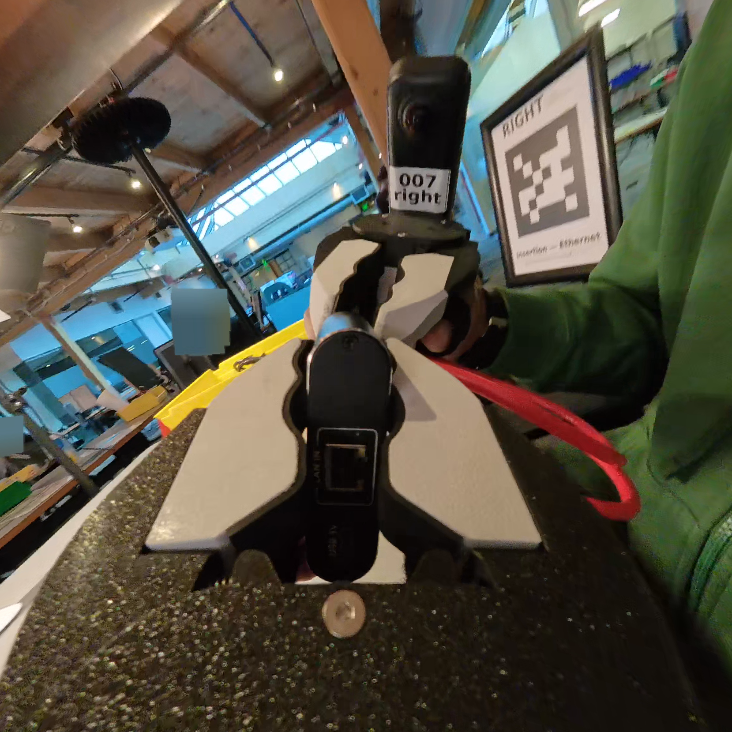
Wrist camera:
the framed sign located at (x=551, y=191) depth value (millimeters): 590
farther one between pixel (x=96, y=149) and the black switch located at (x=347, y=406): pixel (x=96, y=149)
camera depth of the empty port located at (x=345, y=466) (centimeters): 9
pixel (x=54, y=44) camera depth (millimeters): 1741
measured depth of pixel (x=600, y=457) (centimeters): 15
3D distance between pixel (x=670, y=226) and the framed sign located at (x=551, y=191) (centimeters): 36
